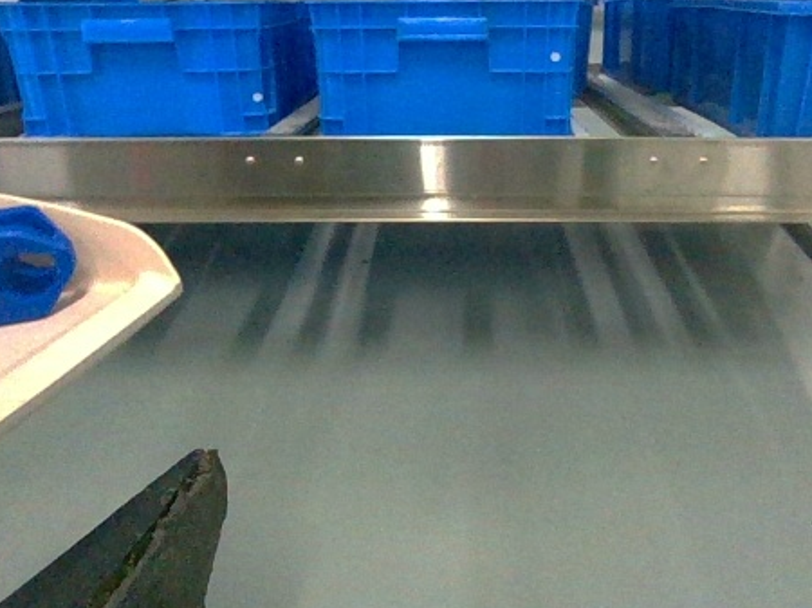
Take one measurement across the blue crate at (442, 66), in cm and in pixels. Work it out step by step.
Real size: about 29.9 cm
Edges: (318, 66), (574, 66)
Size in the image = 574 - 318 = 256 px
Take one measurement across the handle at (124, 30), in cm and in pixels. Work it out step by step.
Real size: about 10.4 cm
Edges: (82, 30), (172, 30)
Size in the image = 172 - 82 = 90 px
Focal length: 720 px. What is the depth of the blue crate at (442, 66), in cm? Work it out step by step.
Depth = focal length * real size / size in the image = 720 * 29.9 / 256 = 84.1 cm
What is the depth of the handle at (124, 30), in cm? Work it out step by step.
Depth = focal length * real size / size in the image = 720 * 10.4 / 90 = 83.2 cm
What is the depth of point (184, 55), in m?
0.862
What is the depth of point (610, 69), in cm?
149.2
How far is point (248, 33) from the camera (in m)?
0.859
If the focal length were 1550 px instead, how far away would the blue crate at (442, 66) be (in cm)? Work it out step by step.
Depth = focal length * real size / size in the image = 1550 * 29.9 / 256 = 181.0 cm
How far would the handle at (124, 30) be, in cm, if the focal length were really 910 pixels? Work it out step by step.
Depth = focal length * real size / size in the image = 910 * 10.4 / 90 = 105.2 cm
